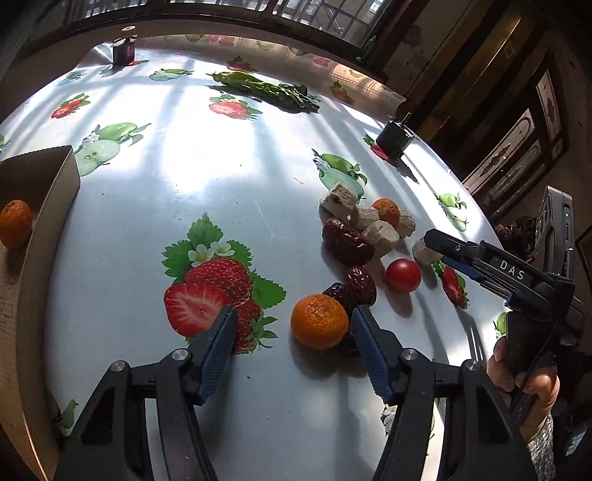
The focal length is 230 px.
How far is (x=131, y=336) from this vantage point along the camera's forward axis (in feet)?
0.306

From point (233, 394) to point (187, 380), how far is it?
1.88 inches

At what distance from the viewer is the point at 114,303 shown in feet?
0.319

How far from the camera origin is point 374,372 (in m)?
0.077

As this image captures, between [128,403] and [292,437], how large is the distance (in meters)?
0.091

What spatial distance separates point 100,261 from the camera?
104 millimetres

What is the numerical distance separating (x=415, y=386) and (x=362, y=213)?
0.514 ft

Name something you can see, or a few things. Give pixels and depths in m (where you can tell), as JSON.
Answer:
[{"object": "cardboard box", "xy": [56, 185]}, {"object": "cherry tomato", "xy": [403, 276], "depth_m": 0.170}, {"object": "tangerine", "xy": [319, 321], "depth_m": 0.117}, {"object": "small dark jar", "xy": [124, 50]}]

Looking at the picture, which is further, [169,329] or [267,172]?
[267,172]

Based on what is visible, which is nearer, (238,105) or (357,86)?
(238,105)

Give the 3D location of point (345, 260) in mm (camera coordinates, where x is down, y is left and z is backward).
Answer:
(9, -39, -172)

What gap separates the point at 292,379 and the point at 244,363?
0.029 metres

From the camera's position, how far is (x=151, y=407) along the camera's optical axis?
3.06 inches

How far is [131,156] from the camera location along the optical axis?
153mm

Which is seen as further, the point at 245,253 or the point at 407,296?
the point at 407,296

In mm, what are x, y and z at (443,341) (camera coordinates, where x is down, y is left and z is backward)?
(92, -148, -178)

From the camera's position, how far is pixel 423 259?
21.6 cm

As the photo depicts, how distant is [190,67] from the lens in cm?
31.8
